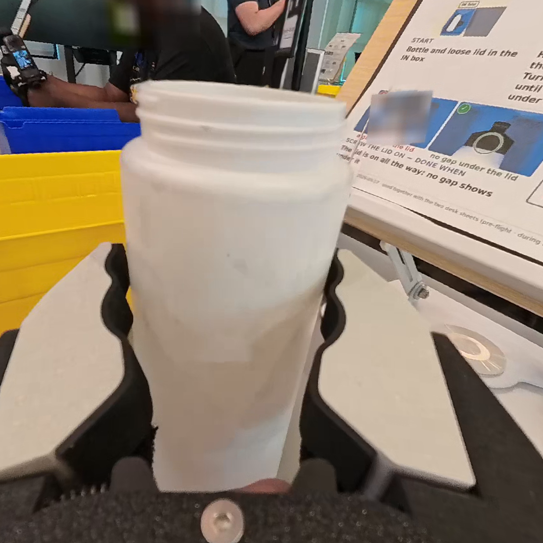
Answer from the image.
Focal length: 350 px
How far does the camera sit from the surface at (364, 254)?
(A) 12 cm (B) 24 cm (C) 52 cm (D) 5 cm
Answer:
(C)
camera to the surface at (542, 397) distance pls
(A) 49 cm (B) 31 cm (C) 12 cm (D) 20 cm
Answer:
(B)
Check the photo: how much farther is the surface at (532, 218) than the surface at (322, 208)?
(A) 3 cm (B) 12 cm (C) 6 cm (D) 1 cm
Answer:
(B)
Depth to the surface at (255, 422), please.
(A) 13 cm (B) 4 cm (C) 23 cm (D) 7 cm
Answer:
(A)
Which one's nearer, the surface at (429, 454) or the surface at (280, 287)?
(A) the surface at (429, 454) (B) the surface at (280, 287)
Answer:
(A)
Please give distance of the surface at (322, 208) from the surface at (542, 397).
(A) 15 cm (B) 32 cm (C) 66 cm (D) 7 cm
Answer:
(B)
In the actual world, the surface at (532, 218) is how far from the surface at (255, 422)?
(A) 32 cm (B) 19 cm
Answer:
(B)
